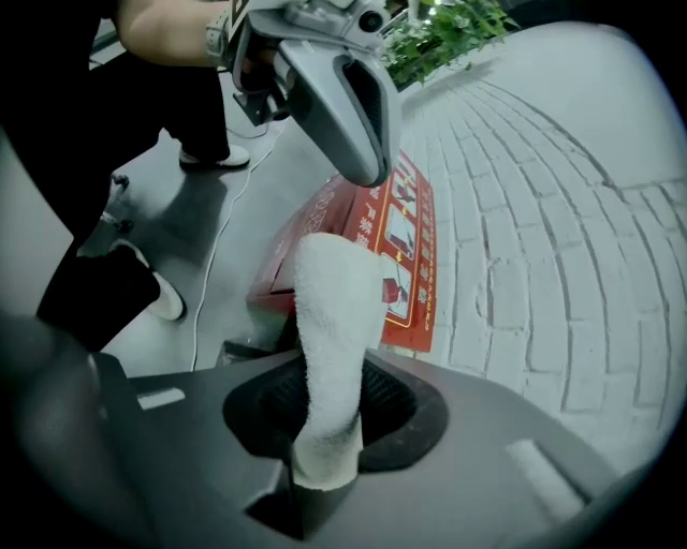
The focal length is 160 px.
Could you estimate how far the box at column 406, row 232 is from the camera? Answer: about 217 mm
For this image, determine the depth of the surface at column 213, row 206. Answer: about 519 mm
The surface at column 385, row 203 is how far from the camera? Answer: about 202 mm
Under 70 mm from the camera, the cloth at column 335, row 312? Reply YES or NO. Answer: NO
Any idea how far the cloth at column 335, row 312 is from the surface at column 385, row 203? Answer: about 172 mm
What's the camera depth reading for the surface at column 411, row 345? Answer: about 180 mm
